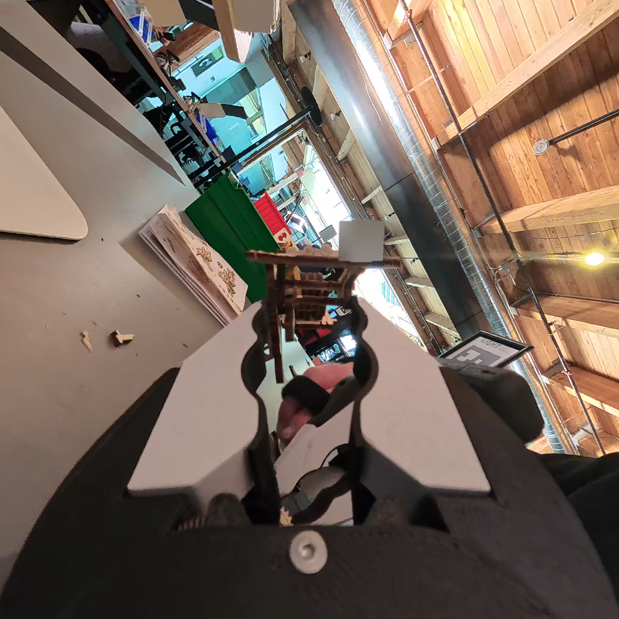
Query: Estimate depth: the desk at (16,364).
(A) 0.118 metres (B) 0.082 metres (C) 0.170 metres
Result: A
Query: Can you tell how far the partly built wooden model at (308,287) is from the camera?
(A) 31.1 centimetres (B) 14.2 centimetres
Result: B
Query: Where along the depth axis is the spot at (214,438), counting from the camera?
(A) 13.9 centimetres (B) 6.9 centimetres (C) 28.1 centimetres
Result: B
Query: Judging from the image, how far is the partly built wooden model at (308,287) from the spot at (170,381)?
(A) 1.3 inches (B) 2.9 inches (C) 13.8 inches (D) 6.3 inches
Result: B
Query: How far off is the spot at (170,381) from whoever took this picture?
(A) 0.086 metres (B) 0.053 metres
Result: A
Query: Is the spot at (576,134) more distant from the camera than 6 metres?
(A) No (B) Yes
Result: A
